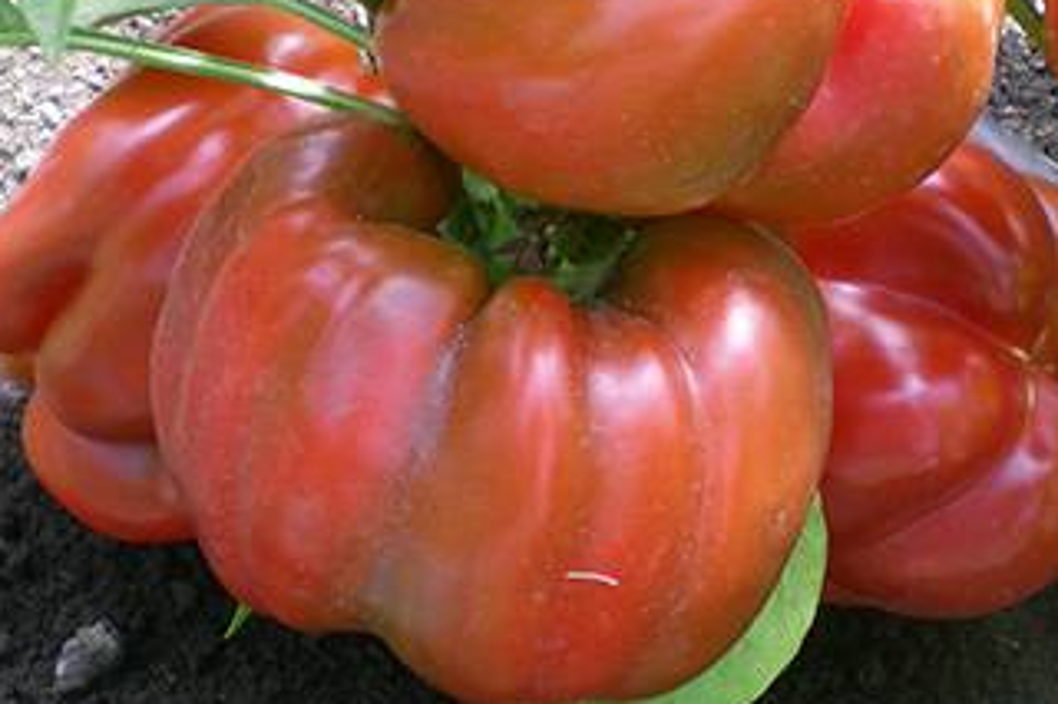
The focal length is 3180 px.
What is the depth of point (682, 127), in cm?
44.1
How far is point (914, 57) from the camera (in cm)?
46.0
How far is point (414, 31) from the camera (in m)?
0.45
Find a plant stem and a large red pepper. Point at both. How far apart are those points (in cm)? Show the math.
Plant stem: pixel (229, 74), depth ≈ 49.9 cm
Large red pepper: pixel (484, 431), depth ≈ 46.0 cm
Gap across the image ≈ 6.7 cm
Depth gap = 49.9 - 46.0 = 3.9 cm
Straight-line distance = sqrt(gap across the image^2 + depth gap^2) = sqrt(6.7^2 + 3.9^2) = 7.8 cm
